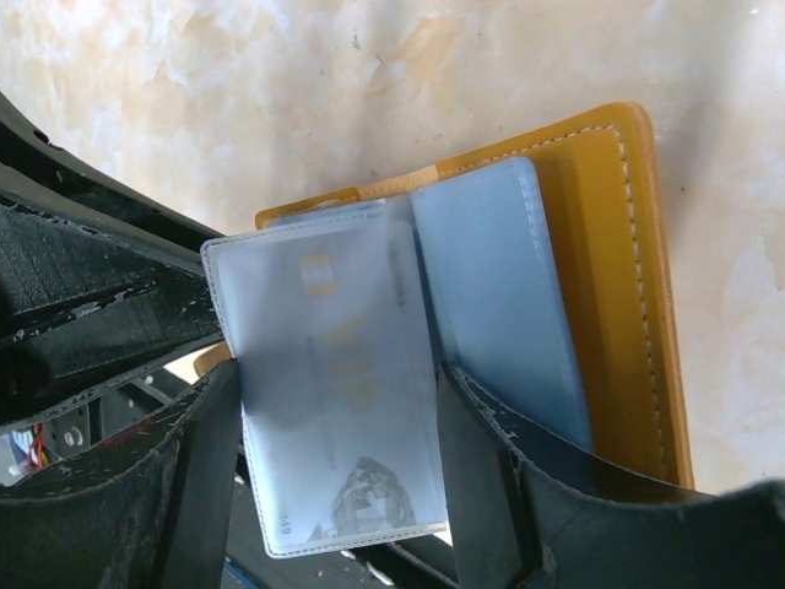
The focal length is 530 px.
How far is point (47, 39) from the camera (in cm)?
30.2
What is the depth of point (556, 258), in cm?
11.6
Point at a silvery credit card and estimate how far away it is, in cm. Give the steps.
Location: (315, 285)
Endpoints: (303, 222), (365, 543)
Size in the image = √((365 − 303)² + (543 − 222)²) = 327 px
Actual size ≈ 9.1 cm
Depth = focal length × actual size / size in the image = 530 × 9.1 / 327 = 14.7 cm
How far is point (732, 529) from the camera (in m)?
0.037
